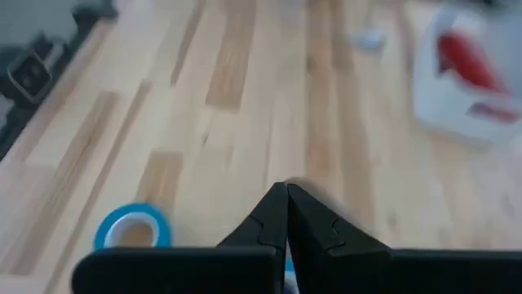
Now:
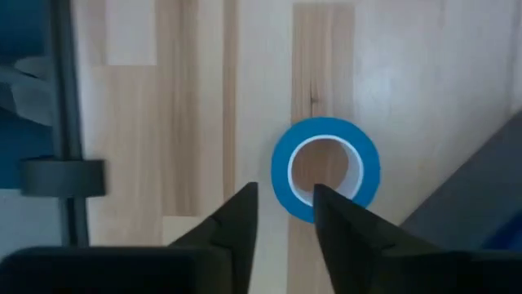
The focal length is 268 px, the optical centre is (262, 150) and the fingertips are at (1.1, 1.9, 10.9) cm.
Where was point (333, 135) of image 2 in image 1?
[147, 214]
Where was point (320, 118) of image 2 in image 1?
[145, 203]
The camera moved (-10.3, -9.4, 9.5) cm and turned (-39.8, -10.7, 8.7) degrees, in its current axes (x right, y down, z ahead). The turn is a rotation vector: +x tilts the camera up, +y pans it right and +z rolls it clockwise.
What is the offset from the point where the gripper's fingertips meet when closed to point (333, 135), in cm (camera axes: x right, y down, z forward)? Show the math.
In image 1: (147, 214)
Lens distortion: small
Corrected for the turn = (147, 214) rotated by (39.8, 10.7, -8.7) degrees = (195, 33)
Disparity in x = 195 − 333 = -138 px
Pixels from centre = 195 − 262 = -67 px
Depth = (focal length × move right − pixels from centre × move ahead) / disparity = (268 × (-10.3) − (-67) × 9.5) / (-138) = (-2760.4 − (-636.5)) / (-138) = -2123.9 / (-138) = 15.4 cm
Right of the camera = (x − centre x) × depth / focal length = (333 − 262) × 15.4 / 268 = 4.1 cm
Down from the camera = (y − centre y) × depth / focal length = (135 − 150) × 15.4 / 268 = -0.9 cm
From the fingertips = (right, down, depth) − fingertips = (4.1, -0.9, 15.4) − (1.1, 1.9, 10.9) = (3.0, -2.8, 4.5) cm
Between the fingers? no
